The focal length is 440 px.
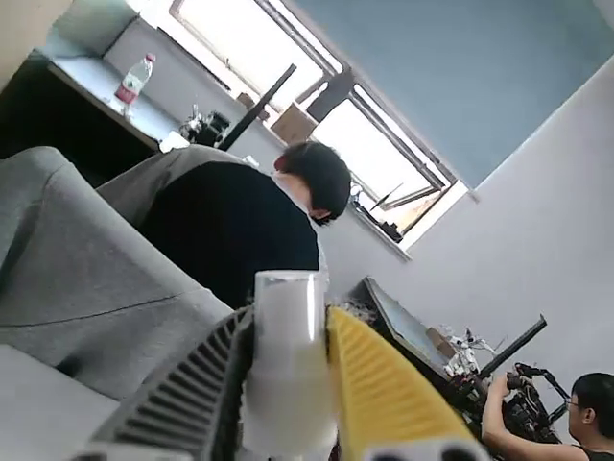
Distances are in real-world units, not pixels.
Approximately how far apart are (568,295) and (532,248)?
0.461 m

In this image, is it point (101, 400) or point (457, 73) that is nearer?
point (101, 400)

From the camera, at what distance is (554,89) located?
7.430 feet

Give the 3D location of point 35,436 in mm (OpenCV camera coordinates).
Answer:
(-243, 192, 400)

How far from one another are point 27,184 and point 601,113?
2835mm

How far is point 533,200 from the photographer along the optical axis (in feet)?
8.438

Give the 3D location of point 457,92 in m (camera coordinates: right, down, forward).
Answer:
(0.805, -0.686, 2.216)

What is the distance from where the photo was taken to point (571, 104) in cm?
236.2

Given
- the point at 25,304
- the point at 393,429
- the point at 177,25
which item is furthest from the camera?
the point at 177,25

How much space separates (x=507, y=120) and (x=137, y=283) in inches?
92.25

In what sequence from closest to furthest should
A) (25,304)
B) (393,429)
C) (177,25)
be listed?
(393,429), (25,304), (177,25)

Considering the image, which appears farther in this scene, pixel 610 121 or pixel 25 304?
pixel 610 121

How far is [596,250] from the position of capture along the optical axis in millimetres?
2736

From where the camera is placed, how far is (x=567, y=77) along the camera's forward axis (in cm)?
224.4

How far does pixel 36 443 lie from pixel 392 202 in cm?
233.6

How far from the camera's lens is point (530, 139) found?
242.1 cm

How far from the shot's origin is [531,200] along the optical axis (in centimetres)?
257.1

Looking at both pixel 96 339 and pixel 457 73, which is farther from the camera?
pixel 457 73

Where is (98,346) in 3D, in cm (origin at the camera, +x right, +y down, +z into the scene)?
(-21.8, 12.9, 47.6)

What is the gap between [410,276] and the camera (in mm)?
2691

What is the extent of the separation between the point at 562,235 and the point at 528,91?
0.968 metres

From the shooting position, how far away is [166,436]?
80 millimetres

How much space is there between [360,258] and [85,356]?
7.325 ft
